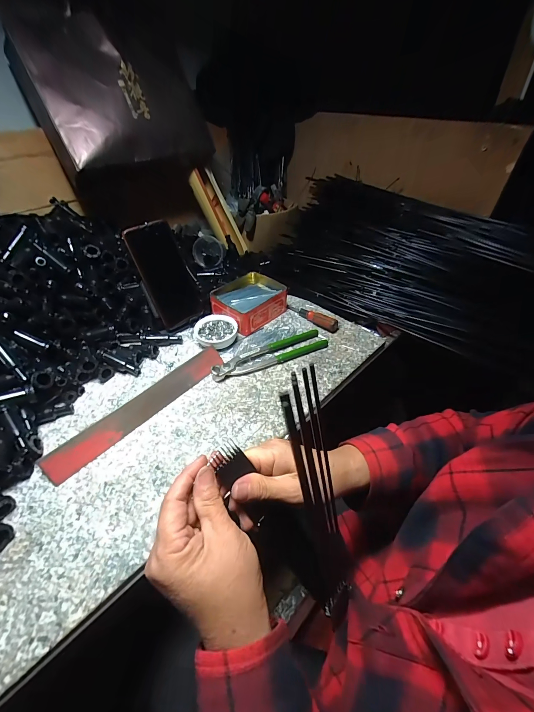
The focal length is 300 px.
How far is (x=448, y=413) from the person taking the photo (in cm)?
36.6

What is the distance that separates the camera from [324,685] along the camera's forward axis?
28.2 centimetres

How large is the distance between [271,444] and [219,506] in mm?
73

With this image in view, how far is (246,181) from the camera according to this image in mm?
747

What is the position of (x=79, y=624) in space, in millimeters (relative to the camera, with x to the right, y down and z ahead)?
(-160, 229, 252)

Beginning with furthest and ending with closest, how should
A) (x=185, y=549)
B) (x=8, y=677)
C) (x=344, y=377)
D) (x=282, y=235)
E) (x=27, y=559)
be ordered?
(x=282, y=235)
(x=344, y=377)
(x=27, y=559)
(x=8, y=677)
(x=185, y=549)

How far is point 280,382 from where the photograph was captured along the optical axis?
1.479ft

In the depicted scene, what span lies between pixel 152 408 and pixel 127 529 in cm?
15.2

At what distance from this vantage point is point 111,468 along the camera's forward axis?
1.155 ft

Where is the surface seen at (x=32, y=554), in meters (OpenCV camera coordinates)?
(-0.230, 0.194, 0.290)

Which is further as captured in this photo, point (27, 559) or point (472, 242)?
point (472, 242)

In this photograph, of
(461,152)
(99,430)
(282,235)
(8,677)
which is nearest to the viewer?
(8,677)

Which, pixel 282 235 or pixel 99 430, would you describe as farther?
pixel 282 235

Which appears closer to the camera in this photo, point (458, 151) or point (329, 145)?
point (458, 151)

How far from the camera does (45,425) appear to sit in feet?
1.306

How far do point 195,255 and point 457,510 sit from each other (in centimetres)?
64.0

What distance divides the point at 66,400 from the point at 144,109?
51.1 cm

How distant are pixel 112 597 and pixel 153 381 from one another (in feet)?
0.863

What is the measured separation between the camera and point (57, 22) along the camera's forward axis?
17.88 inches

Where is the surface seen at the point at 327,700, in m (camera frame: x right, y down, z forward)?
(0.056, 0.315, 0.270)

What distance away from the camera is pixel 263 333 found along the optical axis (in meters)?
0.538

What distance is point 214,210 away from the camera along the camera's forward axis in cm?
69.5

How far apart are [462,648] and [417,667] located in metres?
0.030
